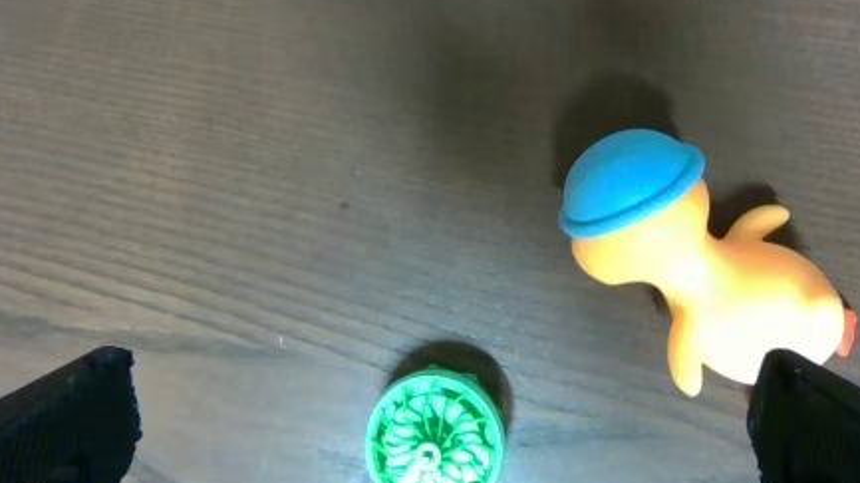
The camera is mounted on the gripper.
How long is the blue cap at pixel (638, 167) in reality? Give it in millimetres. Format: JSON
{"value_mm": 47}
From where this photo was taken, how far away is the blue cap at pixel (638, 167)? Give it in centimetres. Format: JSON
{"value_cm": 21.3}
